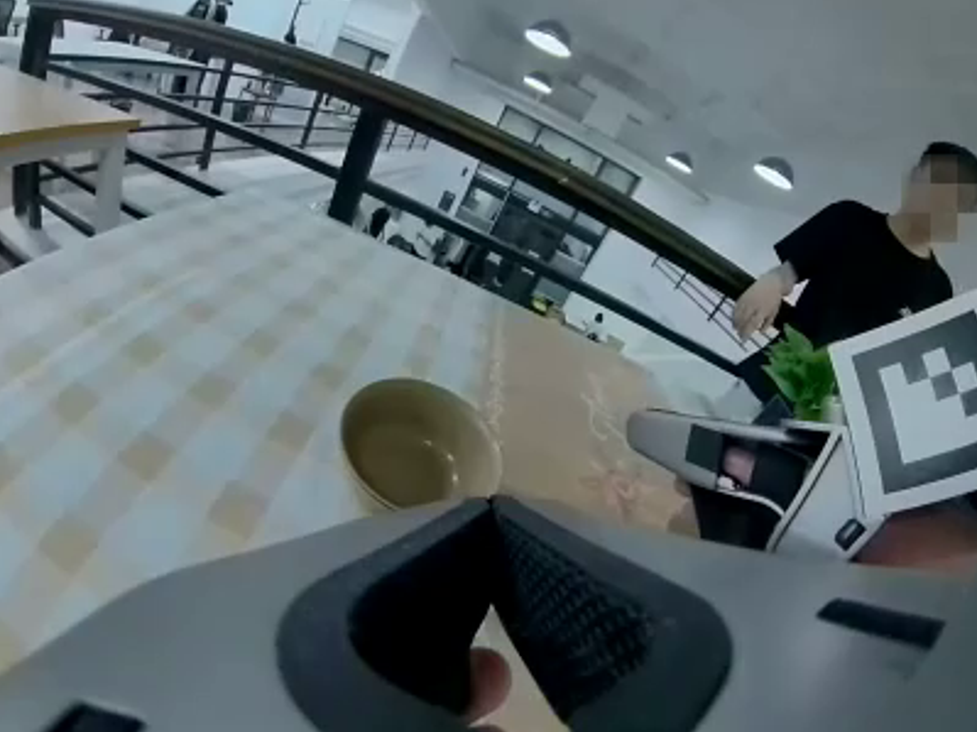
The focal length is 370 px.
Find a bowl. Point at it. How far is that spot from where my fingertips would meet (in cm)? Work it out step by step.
Where the fingertips would meet: at (511, 482), depth ≈ 11.0 cm
Bowl: at (419, 444), depth ≈ 29.2 cm
Ahead = object depth − fingertip depth = 29.2 − 11.0 = 18.2 cm
Right of the fingertips ≈ -6.3 cm
Down from the fingertips ≈ 5.5 cm
Total distance = √(ahead² + right² + down²) = √(18.2² + (-6.3)² + 5.5²) = 20.0 cm
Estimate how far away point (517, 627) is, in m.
0.083
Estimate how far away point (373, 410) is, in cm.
27.8
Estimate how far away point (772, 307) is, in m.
0.761
